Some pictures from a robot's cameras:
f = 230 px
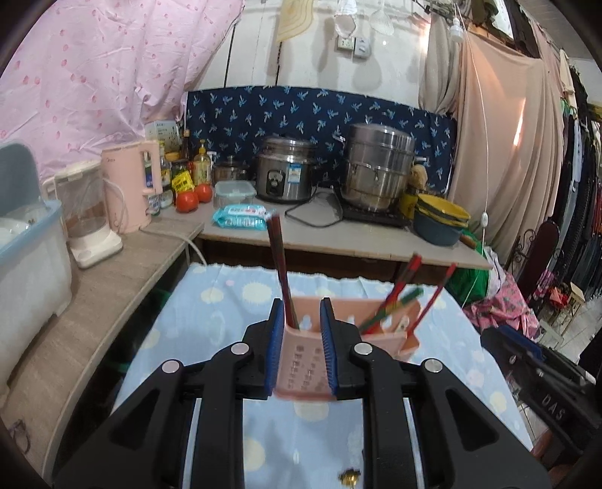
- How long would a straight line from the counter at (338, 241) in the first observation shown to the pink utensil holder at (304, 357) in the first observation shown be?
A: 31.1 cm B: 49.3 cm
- B: 49.3 cm
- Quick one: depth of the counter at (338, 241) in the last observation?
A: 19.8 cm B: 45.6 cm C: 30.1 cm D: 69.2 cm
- D: 69.2 cm
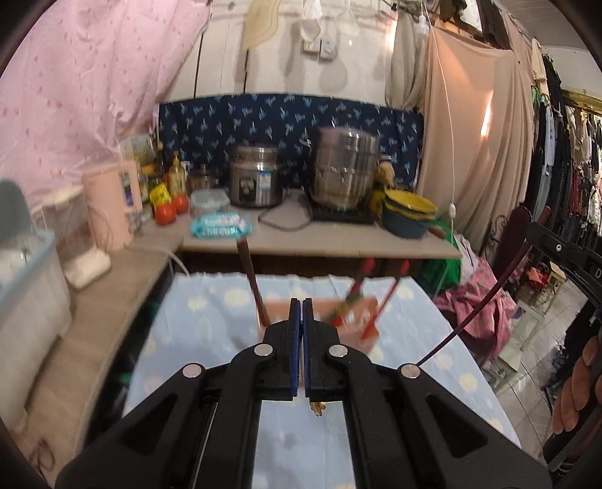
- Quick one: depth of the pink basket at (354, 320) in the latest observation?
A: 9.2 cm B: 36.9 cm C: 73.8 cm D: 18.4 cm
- B: 36.9 cm
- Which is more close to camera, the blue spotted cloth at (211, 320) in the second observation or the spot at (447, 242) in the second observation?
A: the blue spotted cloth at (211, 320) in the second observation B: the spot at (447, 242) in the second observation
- A: the blue spotted cloth at (211, 320) in the second observation
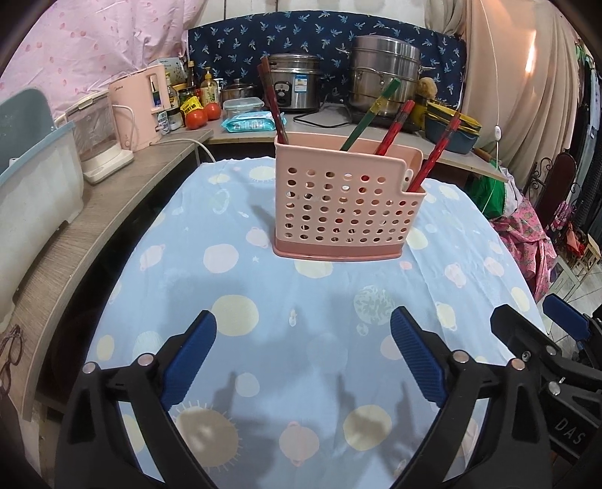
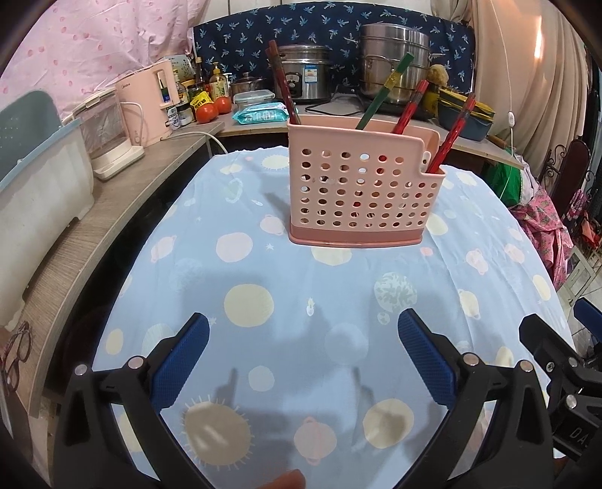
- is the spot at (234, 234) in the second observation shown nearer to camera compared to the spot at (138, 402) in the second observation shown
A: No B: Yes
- A: No
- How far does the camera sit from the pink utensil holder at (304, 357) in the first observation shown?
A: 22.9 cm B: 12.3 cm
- A: 22.9 cm
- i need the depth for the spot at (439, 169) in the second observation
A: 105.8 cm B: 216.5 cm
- A: 105.8 cm
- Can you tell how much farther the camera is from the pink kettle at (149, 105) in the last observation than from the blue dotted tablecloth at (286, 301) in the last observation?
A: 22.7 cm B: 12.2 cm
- A: 22.7 cm
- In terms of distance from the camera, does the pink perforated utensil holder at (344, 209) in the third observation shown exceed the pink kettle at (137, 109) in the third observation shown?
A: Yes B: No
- B: No
